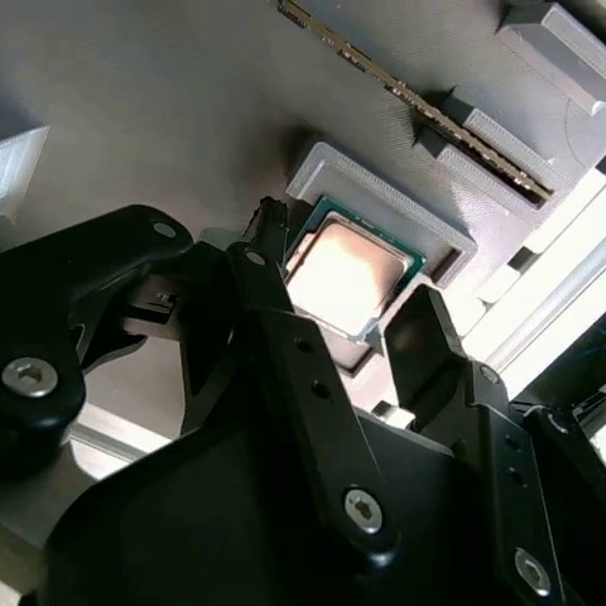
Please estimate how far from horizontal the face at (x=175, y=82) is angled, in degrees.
0 degrees
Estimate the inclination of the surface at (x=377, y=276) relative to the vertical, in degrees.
89 degrees
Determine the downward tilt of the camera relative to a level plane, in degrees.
60 degrees
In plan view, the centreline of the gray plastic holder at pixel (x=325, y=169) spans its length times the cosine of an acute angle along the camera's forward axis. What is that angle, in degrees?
61 degrees
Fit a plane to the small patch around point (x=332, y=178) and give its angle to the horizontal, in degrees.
8 degrees
